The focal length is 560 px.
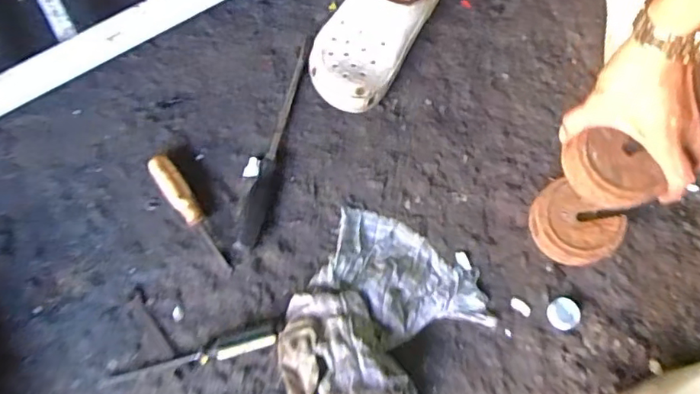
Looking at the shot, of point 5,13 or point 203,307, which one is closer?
point 203,307

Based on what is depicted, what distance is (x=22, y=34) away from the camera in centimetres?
75.5

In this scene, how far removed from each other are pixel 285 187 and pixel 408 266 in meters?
0.177

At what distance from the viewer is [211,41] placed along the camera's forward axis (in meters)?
0.749

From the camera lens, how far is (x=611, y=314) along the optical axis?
63.9cm

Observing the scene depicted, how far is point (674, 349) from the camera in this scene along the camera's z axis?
2.081 ft

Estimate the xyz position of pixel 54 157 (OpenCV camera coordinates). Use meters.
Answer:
(-0.370, -0.049, 0.718)

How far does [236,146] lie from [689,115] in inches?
19.64

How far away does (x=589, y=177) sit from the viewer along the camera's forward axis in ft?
1.642

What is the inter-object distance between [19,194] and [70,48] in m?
0.194

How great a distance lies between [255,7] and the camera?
0.756 m

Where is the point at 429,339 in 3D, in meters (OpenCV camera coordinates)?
(0.092, 0.163, 0.645)

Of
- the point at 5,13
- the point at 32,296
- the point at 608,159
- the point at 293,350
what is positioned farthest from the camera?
the point at 5,13

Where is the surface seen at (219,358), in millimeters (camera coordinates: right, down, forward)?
(-143, 177, 627)

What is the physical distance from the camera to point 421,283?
2.138 feet

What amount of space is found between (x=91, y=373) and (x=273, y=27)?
18.65 inches

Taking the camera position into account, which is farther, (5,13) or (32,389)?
(5,13)

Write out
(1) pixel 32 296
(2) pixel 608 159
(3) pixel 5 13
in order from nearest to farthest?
(2) pixel 608 159
(1) pixel 32 296
(3) pixel 5 13

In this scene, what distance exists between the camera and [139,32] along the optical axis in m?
0.677

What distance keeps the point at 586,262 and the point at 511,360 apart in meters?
0.139

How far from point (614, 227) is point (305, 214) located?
0.357 meters

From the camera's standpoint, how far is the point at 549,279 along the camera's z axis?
657 millimetres
